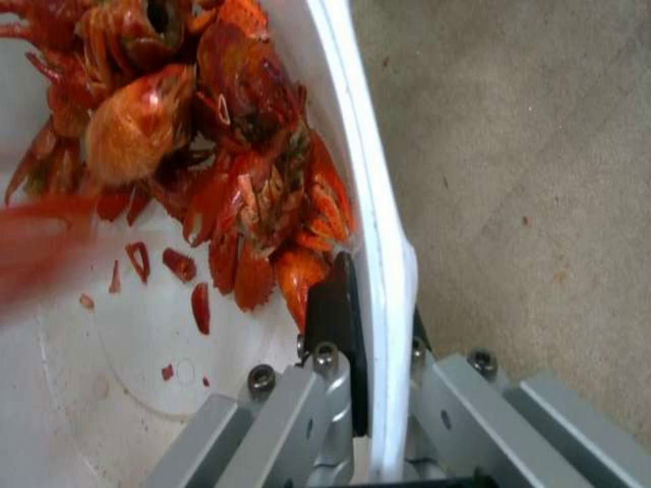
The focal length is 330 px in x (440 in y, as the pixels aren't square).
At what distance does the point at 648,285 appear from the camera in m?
0.60

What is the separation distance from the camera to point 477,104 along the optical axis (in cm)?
64.4

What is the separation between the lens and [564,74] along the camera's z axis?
0.59m

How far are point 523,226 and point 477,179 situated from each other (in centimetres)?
11.1

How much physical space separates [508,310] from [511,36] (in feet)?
1.31

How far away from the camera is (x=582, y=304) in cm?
63.8

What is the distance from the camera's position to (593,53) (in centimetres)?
57.5

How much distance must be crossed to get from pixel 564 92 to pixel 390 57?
1.063ft

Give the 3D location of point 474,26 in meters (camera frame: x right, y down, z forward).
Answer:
(0.286, -0.313, 0.630)

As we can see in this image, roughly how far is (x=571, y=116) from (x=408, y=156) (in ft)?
0.96

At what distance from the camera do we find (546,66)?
600 millimetres

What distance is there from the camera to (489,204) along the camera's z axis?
658 millimetres

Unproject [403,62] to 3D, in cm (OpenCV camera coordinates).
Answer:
(16.2, -27.9, 67.9)

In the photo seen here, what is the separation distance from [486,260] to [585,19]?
0.36m

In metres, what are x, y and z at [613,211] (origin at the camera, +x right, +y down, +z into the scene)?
(0.524, -0.044, 0.595)

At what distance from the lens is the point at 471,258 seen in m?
0.68

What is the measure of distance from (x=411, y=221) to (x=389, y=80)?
8.98 inches

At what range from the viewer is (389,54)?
0.69m
